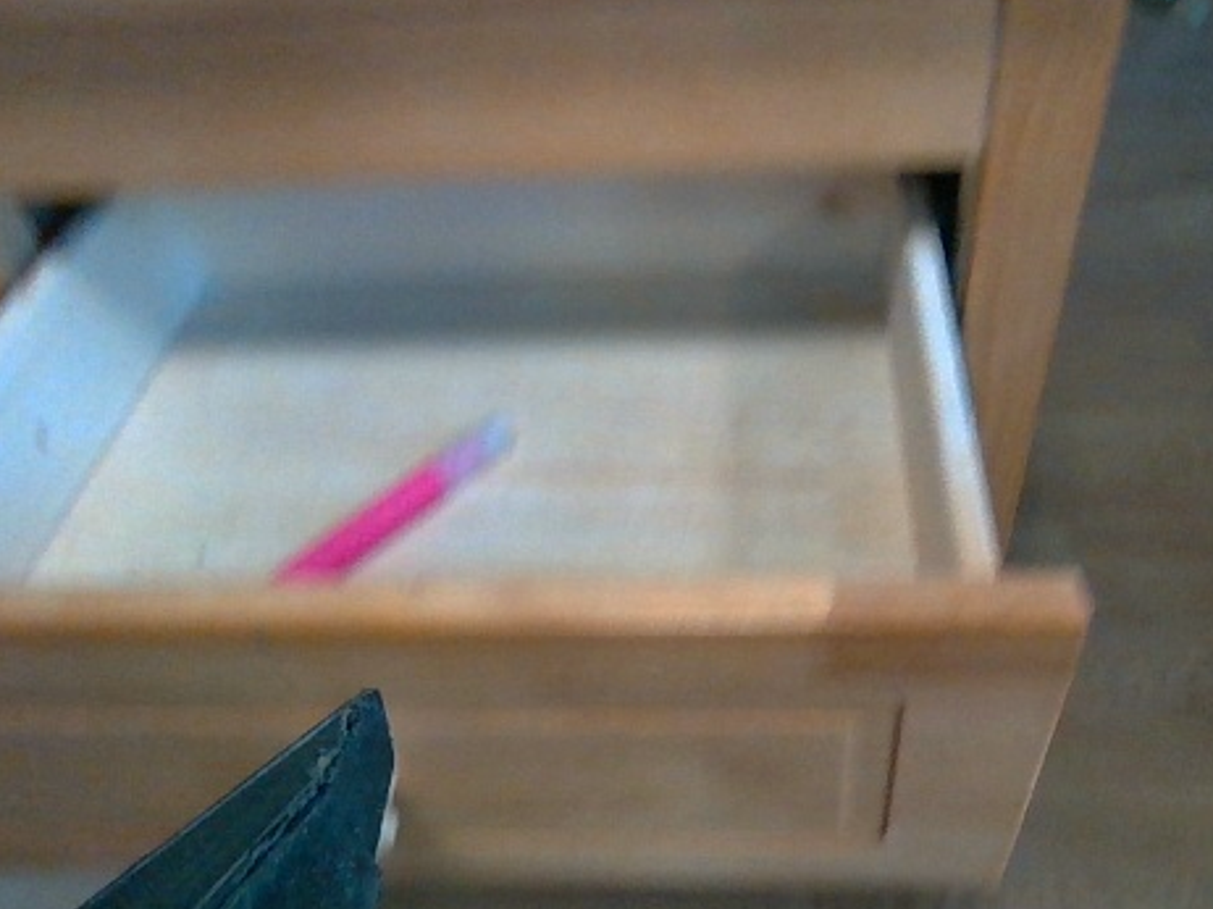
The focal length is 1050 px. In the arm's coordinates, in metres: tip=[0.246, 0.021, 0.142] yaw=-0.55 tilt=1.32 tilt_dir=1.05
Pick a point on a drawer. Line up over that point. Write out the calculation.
Drawer: at (655, 610)
Going straight down, the gripper lands: below the picture
Gap right in the picture ≈ -0.029 m
Gap up in the picture ≈ 0.091 m
Picture right, in the arm's axes = (cos(yaw), sin(yaw)) = (cos(-0.55), sin(-0.55)) = (0.853, -0.523)
Picture up, in the arm's axes = (-sin(yaw), cos(yaw)) = (0.523, 0.853)
Move = gap right × picture right + gap up × picture up = -0.029 × (0.853, -0.523) + 0.091 × (0.523, 0.853) = (0.023, 0.093) m
Goal = tip + move = (0.246, 0.021) + (0.023, 0.093) = (0.269, 0.114) m
Distance to move = √(0.023² + 0.093²) = 0.096 m
Already lined up (within 0.02 m)? 0.096 ≥ 0.02, so no
